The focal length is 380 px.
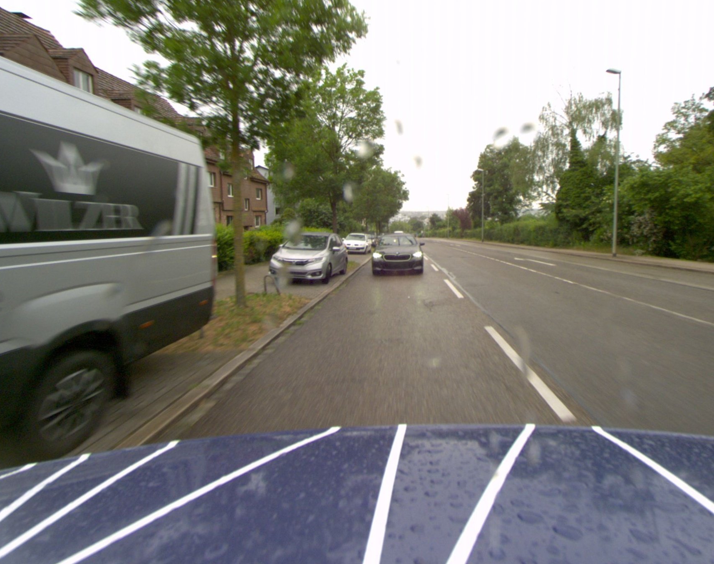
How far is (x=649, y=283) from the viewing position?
1076 centimetres

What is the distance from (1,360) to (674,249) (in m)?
24.9

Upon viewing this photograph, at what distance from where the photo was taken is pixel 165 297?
12.9ft

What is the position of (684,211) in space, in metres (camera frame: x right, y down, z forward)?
(16.29, -3.42, 16.58)

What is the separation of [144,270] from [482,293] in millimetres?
8085

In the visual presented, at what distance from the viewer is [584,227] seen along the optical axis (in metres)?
26.1

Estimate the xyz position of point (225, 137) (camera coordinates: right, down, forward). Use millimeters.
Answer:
(-2125, -2406, 6340)

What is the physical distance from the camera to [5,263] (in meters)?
2.52

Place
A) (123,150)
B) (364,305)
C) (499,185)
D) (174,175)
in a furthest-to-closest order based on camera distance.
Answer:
(499,185) > (364,305) > (174,175) > (123,150)

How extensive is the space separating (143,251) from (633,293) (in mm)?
10386

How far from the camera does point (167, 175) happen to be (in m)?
3.93

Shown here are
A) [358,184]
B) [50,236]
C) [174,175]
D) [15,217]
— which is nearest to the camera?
[15,217]

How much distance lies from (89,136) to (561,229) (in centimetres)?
3250

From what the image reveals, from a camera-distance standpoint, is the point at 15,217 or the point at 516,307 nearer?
the point at 15,217

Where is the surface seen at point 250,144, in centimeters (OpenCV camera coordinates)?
(-187, -249, 688)

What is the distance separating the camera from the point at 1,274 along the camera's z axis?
2.46 metres

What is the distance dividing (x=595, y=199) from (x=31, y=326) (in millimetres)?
30917

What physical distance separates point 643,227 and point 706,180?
177 inches

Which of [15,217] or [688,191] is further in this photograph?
[688,191]

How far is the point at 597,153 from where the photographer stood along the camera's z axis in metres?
25.0

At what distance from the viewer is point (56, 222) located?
2.81 m

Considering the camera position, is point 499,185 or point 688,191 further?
point 499,185

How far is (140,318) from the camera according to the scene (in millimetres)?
3630
